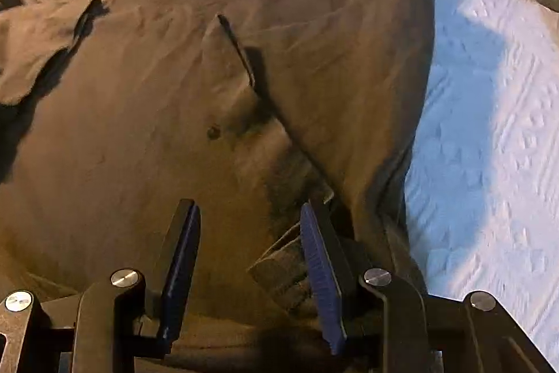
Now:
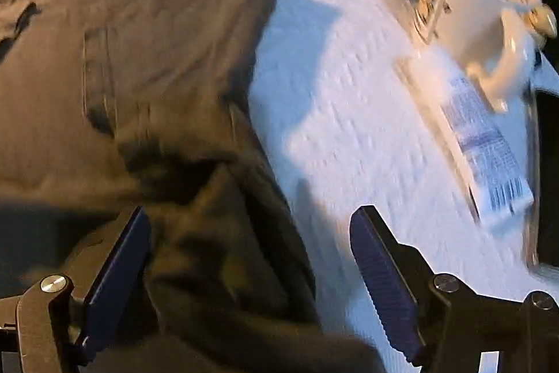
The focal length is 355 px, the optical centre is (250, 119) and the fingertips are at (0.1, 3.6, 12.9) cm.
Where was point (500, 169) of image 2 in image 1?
out of view
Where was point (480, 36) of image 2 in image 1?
out of view
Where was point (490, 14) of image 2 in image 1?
out of view
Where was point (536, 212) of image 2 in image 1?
out of view
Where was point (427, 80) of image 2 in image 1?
out of view
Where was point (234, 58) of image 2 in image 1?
[391, 120]
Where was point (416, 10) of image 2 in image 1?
out of view
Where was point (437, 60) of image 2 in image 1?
out of view
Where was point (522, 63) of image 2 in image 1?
out of view
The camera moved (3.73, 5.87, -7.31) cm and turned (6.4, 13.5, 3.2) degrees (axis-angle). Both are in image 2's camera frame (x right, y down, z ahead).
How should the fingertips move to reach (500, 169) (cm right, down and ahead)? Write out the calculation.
Same point in image 1: out of view, so can't triangulate
Estimated depth ~ 17.0 cm
Right of the camera ~ 14.8 cm
Down from the camera ~ 3.0 cm
Offset = (right, down, depth) - fingertips = (14.8, 3.0, 17.0) - (0.1, 3.6, 12.9) = (14.7, -0.6, 4.1) cm
Between the fingers? no
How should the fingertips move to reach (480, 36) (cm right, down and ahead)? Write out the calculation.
Same point in image 1: out of view, so can't triangulate
Estimated depth ~ 20.8 cm
Right of the camera ~ 16.4 cm
Down from the camera ~ -5.9 cm
Offset = (right, down, depth) - fingertips = (16.4, -5.9, 20.8) - (0.1, 3.6, 12.9) = (16.3, -9.5, 7.9) cm
Between the fingers? no
